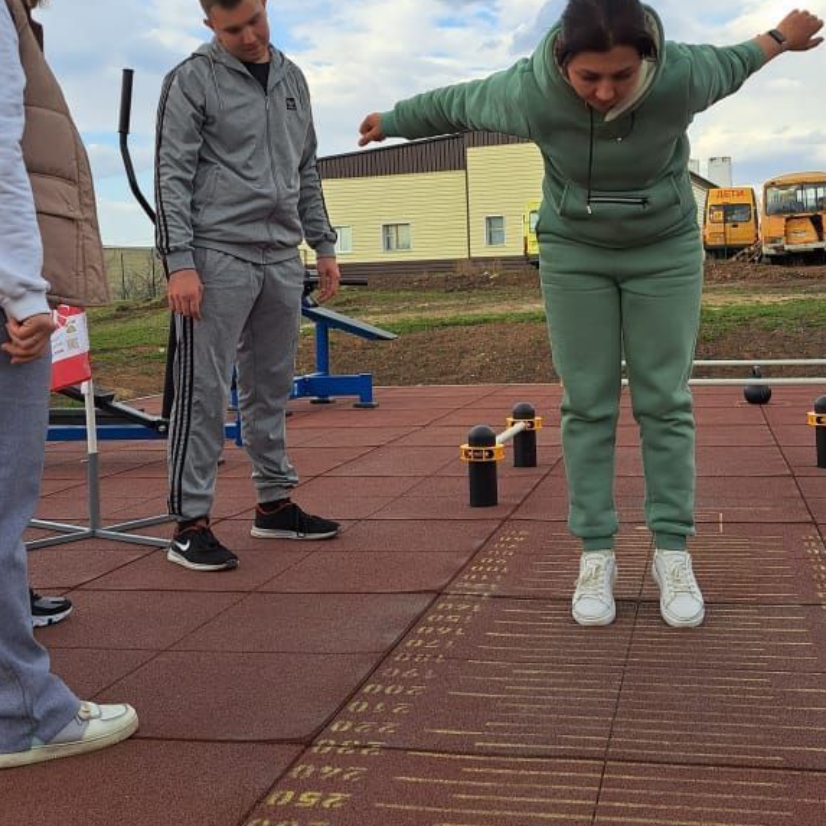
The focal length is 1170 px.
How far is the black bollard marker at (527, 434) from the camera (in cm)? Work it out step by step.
Opposite edges: (523, 401), (524, 468)
Real span across the view ≈ 33.1 cm
Span in the image = √((524 - 523)² + (468 - 401)²) = 67 px
Depth = focal length × real span / span in the image = 1170 × 33.1 / 67 = 578.0 cm
